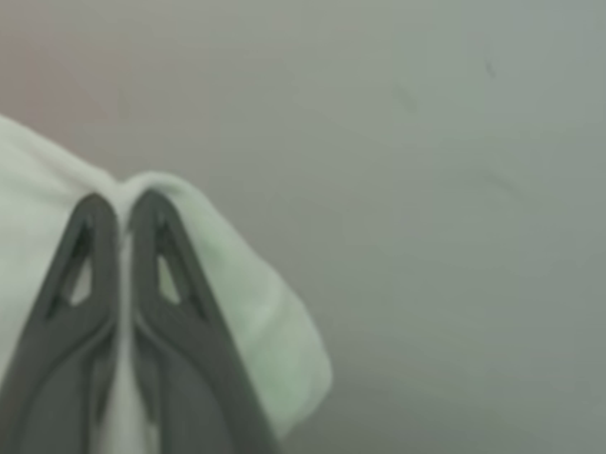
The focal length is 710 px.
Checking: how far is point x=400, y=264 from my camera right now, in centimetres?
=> roughly 37.0 centimetres
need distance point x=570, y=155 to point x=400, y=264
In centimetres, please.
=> roughly 9.1 centimetres
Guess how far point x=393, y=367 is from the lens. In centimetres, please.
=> roughly 42.5 centimetres
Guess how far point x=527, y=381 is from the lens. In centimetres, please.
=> roughly 43.1 centimetres
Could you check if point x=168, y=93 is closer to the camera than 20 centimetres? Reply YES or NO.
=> NO
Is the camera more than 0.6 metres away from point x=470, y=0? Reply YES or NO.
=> NO
